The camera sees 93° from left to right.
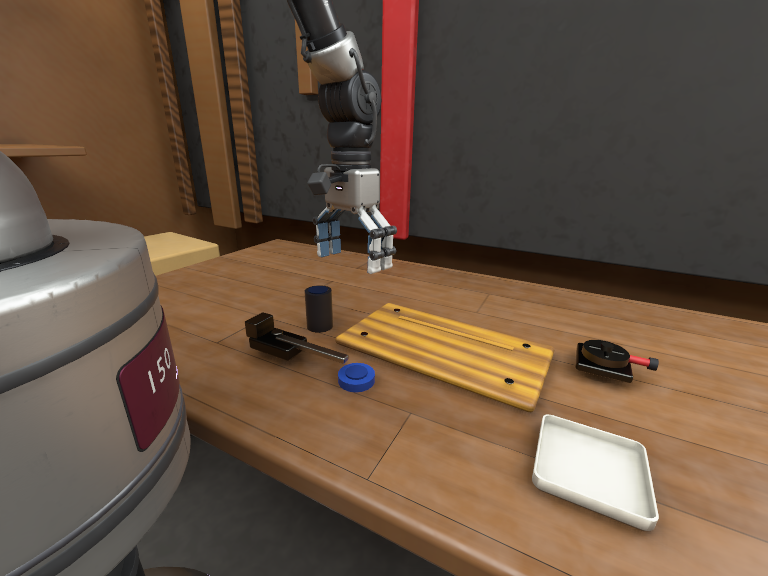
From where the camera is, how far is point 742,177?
41.81 inches

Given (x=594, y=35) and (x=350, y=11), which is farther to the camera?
(x=350, y=11)

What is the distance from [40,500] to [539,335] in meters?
0.820

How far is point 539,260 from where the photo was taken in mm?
1639

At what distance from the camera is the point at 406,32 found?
130.6cm

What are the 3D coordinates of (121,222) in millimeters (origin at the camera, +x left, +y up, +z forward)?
(1327, 331, 1850)

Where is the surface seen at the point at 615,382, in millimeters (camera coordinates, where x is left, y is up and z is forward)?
(-421, -172, 666)

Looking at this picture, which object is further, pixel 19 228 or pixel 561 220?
pixel 561 220

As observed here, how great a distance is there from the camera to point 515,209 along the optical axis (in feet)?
4.516

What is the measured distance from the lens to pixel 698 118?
3.493ft

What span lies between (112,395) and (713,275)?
60.81 inches

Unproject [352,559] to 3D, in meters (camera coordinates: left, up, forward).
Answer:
(0.091, -0.782, 1.054)

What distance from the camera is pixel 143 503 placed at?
34.2cm

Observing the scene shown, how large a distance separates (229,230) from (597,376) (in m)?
2.336

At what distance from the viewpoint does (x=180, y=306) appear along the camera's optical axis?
0.929 metres

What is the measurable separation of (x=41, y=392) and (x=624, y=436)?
0.676 metres

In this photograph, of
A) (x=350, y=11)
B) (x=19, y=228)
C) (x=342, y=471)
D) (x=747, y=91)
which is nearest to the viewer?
(x=19, y=228)

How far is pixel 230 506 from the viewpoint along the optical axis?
119.8 cm

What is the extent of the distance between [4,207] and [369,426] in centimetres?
46.8

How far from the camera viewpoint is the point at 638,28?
3.483 feet

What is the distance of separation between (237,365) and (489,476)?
1.570 feet

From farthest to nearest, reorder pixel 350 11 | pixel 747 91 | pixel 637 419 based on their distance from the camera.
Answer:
pixel 350 11
pixel 747 91
pixel 637 419

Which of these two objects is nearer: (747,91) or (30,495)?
(30,495)
